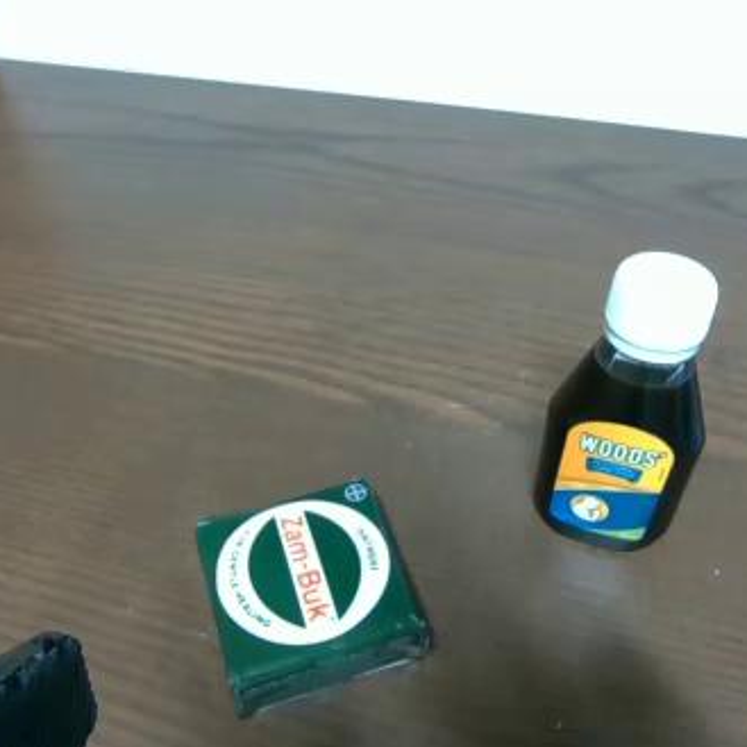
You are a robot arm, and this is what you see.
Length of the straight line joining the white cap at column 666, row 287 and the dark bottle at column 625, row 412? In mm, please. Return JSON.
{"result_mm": 43}

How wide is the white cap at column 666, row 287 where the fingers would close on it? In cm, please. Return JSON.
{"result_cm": 3.0}

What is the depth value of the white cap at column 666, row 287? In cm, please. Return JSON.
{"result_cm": 21.5}

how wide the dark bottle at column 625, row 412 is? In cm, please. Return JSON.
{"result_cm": 4.6}

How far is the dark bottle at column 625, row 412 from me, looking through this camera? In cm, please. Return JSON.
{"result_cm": 23.6}

